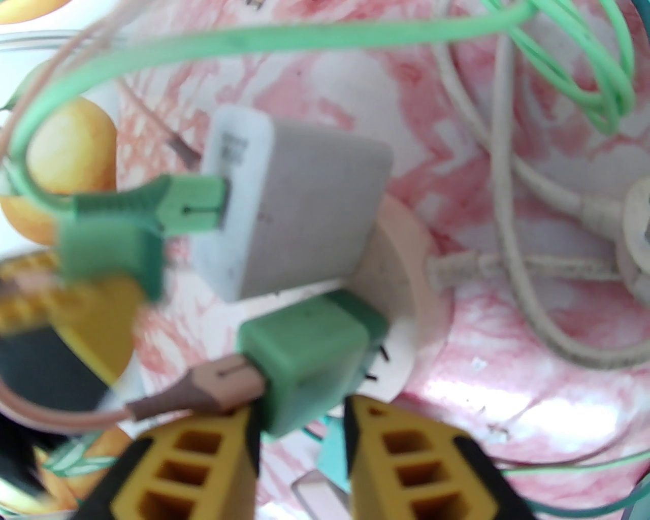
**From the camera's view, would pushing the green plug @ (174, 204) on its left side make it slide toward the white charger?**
yes

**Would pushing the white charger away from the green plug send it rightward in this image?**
yes

